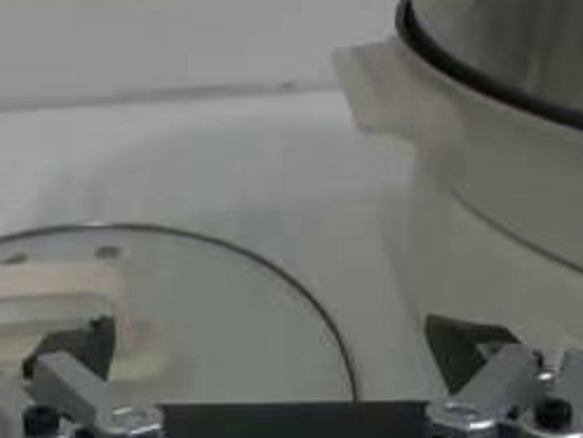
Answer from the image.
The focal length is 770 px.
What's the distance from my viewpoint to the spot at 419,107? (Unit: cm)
Depth: 30.6 centimeters.
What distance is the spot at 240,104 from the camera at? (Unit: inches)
It's about 25.1 inches away.
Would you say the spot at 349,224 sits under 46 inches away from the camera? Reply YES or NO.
YES.
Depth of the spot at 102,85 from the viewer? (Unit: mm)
Close to 652 millimeters.
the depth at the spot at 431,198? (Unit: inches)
Somewhere near 13.9 inches.
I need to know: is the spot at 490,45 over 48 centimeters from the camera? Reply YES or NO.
NO.
